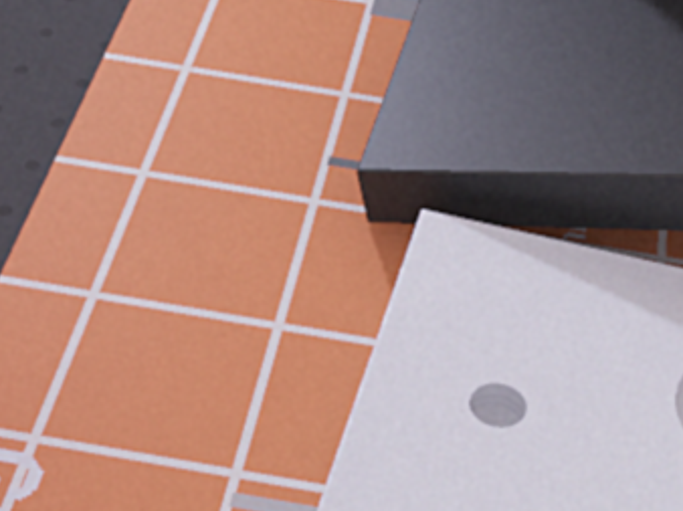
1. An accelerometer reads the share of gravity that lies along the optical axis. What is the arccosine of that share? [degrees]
46
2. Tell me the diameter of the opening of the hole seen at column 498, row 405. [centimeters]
1.0
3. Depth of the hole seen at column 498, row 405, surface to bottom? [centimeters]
0.6
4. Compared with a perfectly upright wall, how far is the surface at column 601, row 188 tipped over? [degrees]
0
